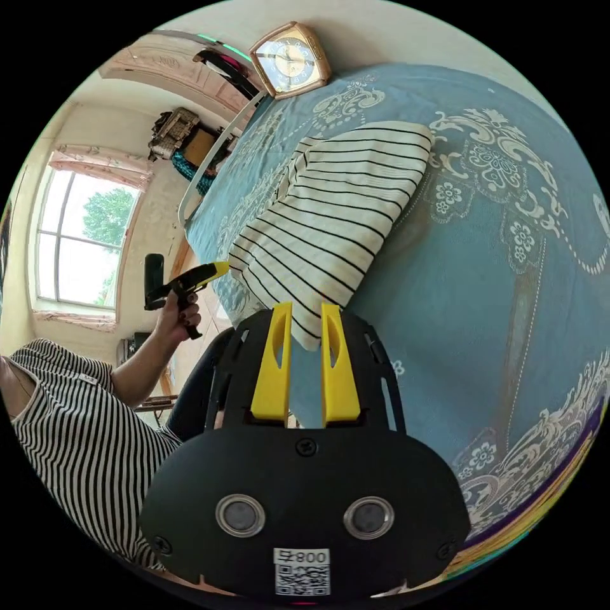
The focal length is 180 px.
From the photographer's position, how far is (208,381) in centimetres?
43.6

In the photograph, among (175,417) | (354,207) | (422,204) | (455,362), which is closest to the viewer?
(455,362)

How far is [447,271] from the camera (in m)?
0.20

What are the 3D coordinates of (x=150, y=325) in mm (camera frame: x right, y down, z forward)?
(-3755, 310, 3279)

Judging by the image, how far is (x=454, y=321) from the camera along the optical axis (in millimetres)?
185

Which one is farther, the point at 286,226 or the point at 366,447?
the point at 286,226

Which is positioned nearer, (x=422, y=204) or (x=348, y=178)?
(x=422, y=204)

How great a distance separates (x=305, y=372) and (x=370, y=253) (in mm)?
228

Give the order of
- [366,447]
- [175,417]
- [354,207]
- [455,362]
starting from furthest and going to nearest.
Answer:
[175,417], [354,207], [455,362], [366,447]

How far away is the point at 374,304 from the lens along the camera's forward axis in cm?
25.7

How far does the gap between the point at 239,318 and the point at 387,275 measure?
0.36 meters

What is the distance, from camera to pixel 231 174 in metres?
0.67

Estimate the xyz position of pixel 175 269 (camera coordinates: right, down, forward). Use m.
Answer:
(-2.935, -0.937, 3.241)

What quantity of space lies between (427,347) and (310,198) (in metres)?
0.36

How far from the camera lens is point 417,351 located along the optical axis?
0.695 feet

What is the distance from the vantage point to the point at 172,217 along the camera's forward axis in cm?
253.3

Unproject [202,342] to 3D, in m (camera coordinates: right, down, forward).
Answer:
(-1.638, 0.477, 2.468)

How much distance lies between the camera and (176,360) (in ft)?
10.42

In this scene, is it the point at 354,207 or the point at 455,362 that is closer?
the point at 455,362

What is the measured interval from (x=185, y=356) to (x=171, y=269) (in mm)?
1890

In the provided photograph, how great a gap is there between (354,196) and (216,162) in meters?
2.77

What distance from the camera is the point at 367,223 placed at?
25.9cm

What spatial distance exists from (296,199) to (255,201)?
0.706ft
